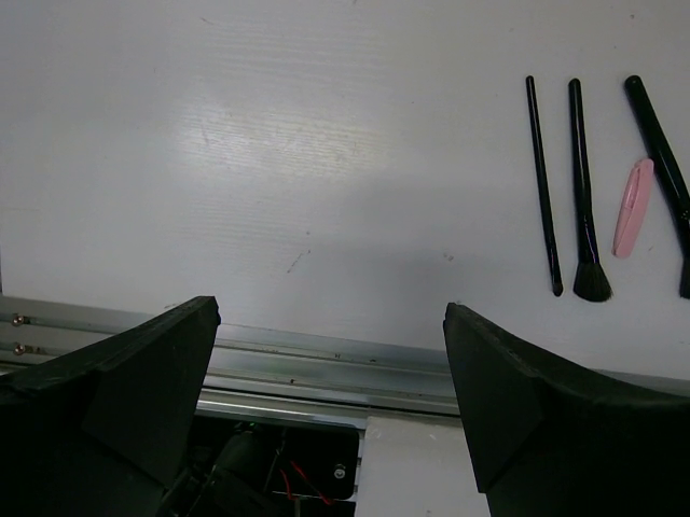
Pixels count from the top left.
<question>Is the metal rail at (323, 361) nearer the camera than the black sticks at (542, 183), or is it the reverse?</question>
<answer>black sticks</answer>
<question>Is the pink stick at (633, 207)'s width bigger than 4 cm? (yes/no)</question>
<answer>no</answer>
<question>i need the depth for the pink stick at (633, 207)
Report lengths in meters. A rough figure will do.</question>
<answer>0.33</answer>
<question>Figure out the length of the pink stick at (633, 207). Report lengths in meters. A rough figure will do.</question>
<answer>0.08</answer>
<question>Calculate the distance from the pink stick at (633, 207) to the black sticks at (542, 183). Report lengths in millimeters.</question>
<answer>76</answer>
